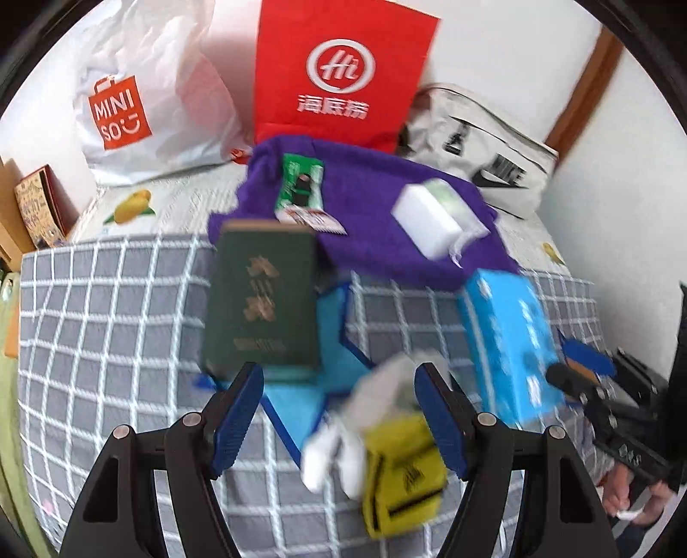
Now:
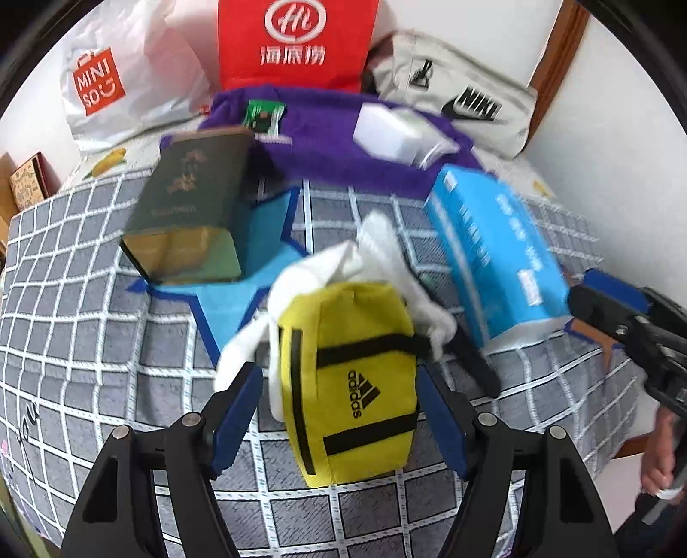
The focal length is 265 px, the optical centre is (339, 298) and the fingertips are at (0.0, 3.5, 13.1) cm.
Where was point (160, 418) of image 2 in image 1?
[250, 506]
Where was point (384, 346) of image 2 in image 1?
[429, 445]
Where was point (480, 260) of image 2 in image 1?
[499, 365]
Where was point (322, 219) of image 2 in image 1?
[373, 321]
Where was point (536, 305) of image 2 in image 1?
[535, 403]
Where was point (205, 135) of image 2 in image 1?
[265, 230]
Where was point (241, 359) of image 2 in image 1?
[323, 461]
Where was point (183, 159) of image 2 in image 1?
[250, 270]
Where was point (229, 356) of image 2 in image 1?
[313, 458]
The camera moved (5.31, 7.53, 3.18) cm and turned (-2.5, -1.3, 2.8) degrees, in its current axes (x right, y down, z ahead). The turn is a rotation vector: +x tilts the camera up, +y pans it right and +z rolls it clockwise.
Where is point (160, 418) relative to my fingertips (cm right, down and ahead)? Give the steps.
Same point in image 1: (250, 506)
Lens distortion: too large to triangulate
Depth ≈ 12.5 cm
Right of the camera ≈ -11.2 cm
Down from the camera ≈ 7.5 cm
Offset = (right, down, depth) − fingertips = (-11.2, 7.5, 12.5) − (0.0, 3.5, 13.1) = (-11.2, 4.0, -0.6) cm
Would the fingertips close on that exact spot? no
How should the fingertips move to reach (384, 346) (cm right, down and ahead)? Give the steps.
Same point in image 1: (429, 445)
Lens distortion: too large to triangulate
Depth ≈ 13.7 cm
Right of the camera = (x − centre x) × depth / focal length = (384 − 339) × 13.7 / 265 = 2.3 cm
Down from the camera = (y − centre y) × depth / focal length = (346 − 298) × 13.7 / 265 = 2.5 cm
Offset = (right, down, depth) − fingertips = (2.3, 2.5, 13.7) − (0.0, 3.5, 13.1) = (2.3, -1.0, 0.6) cm
Would the fingertips close on that exact spot? maybe
